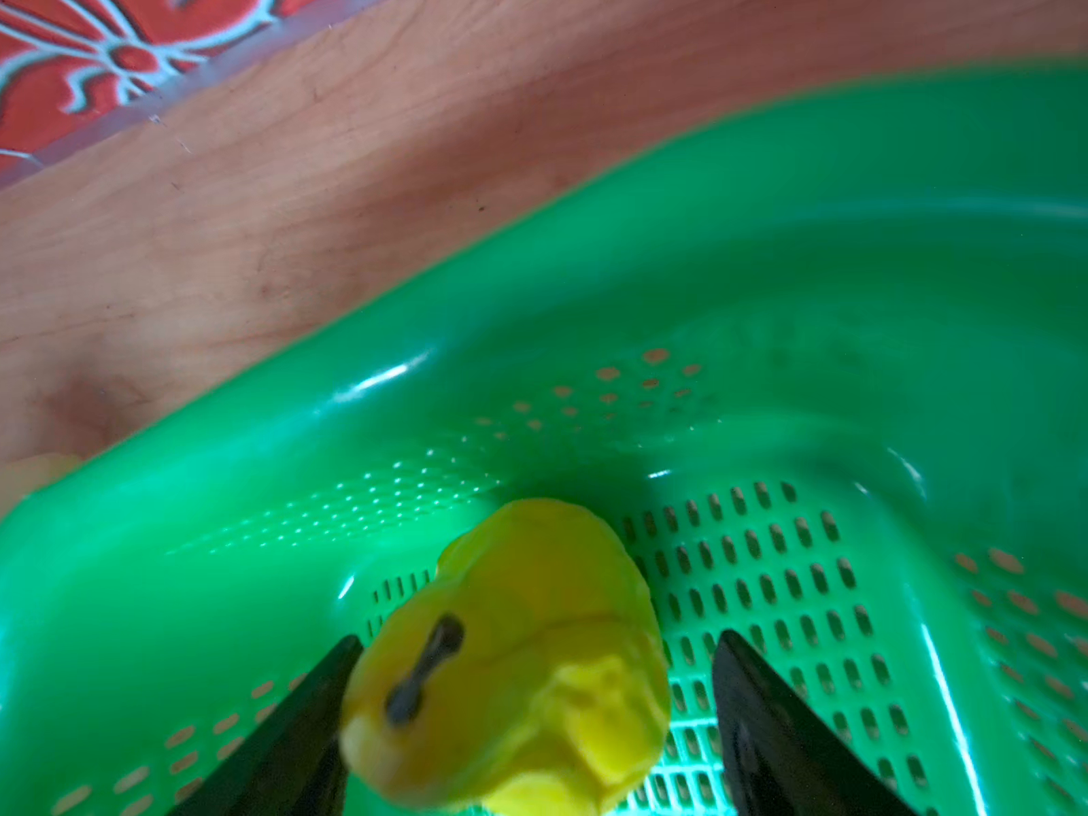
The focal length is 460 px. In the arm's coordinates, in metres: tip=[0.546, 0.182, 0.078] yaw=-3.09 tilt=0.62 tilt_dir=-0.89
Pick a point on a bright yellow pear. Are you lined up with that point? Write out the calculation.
Bright yellow pear: at (518, 657)
Spot straight below the gripper: (544, 658)
Gap right in the picture ≈ -0.001 m
Gap up in the picture ≈ 0.004 m
Picture right, in the arm's axes = (cos(yaw), sin(yaw)) = (cos(-3.09), sin(-3.09)) = (-0.999, -0.052)
Picture up, in the arm's axes = (-sin(yaw), cos(yaw)) = (0.052, -0.999)
Move = gap right * picture right + gap up * picture up = -0.001 * (-0.999, -0.052) + 0.004 * (0.052, -0.999) = (0.001, -0.004) m
New position = tip + move = (0.546, 0.182) + (0.001, -0.004) = (0.547, 0.178) m
Distance to move = sqrt(0.001^2 + (-0.004)^2) = 0.004 m
Lined up (within 0.02 m)? 0.004 < 0.02, so yes
